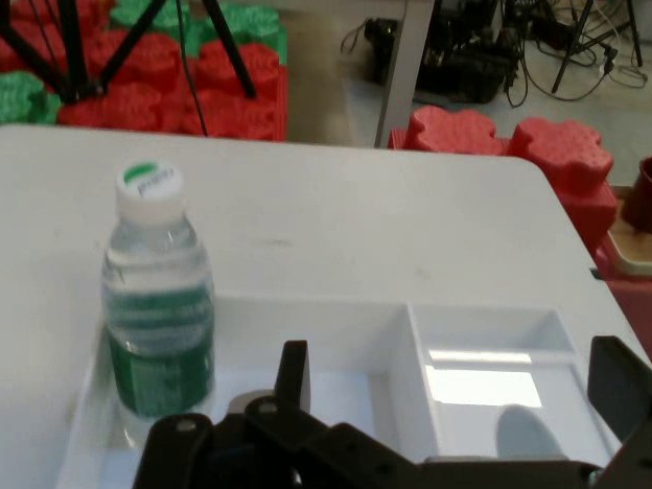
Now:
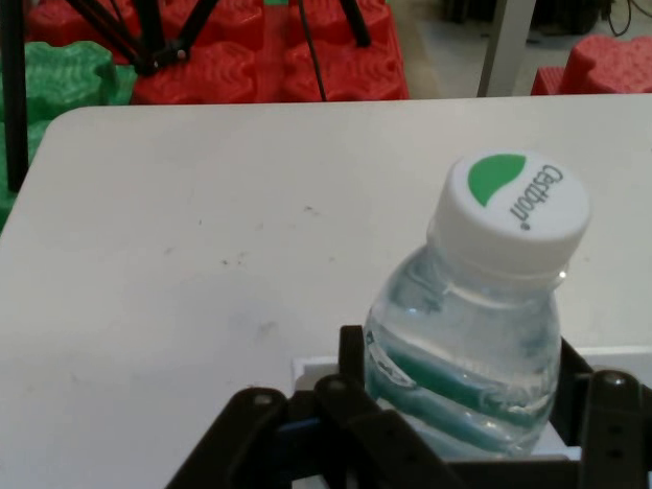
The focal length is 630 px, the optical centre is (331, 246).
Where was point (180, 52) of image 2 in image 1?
[98, 88]
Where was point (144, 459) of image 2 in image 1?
[15, 358]
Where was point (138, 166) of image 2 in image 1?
[44, 171]
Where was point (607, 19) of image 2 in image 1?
[506, 92]
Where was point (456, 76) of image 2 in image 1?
[369, 129]
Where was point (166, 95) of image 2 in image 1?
[82, 121]
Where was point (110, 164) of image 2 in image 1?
[23, 167]
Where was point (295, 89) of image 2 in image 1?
[189, 125]
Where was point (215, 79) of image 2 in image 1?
[125, 112]
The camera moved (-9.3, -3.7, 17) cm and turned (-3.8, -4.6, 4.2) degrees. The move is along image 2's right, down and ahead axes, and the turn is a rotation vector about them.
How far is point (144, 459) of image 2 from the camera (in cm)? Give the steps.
Match in image 1: (15, 358)
Lens distortion: small
With the camera's turn undone = (15, 358) rotated by (3.8, 4.6, -4.2) degrees = (86, 332)
Shift in y = 332 - 459 = -127 px
Pixels from centre = 332 - 246 = 86 px
Depth = (focal length × move down - pixels from centre × move ahead) / shift = (630 × (-3.7) - 86 × 17) / (-127) = (-2331 - 1462) / (-127) = -3793 / (-127) = 29.9 cm
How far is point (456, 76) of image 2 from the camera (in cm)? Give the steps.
Match in image 1: (369, 129)
Lens distortion: small
With the camera's turn undone = (369, 129) rotated by (3.8, 4.6, -4.2) degrees = (411, 80)
Shift in x = 411 - 456 = -45 px
Pixels from centre = 411 - 331 = 80 px
Depth = (focal length × move right - pixels from centre × move ahead) / shift = (630 × (-9.3) - 80 × 17) / (-45) = (-5859 - 1360) / (-45) = -7219 / (-45) = 160.4 cm
